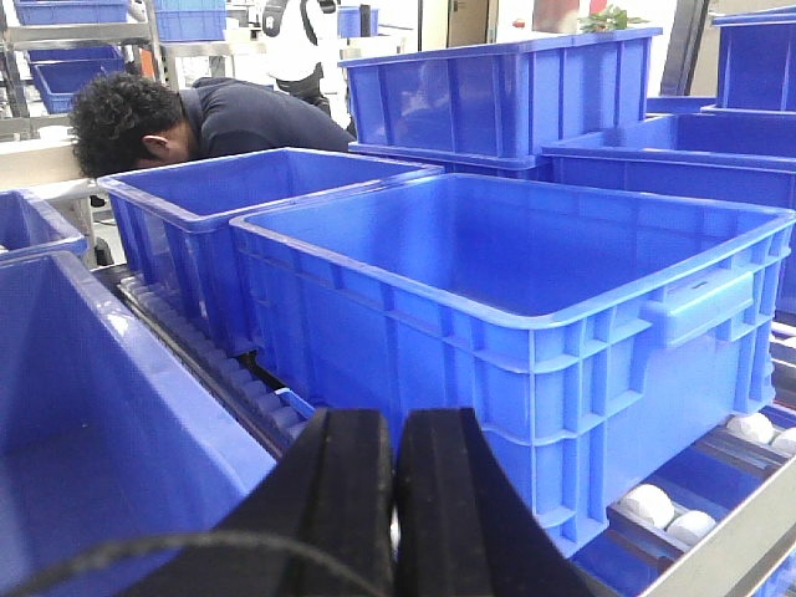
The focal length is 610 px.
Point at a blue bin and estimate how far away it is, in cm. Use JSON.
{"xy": [522, 323], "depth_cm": 32.4}
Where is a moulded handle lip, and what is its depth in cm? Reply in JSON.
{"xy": [697, 305], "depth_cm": 38.7}
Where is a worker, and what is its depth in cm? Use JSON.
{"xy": [188, 118], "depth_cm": 149.6}
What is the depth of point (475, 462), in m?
0.094
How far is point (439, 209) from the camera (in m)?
0.784
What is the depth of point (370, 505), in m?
0.084
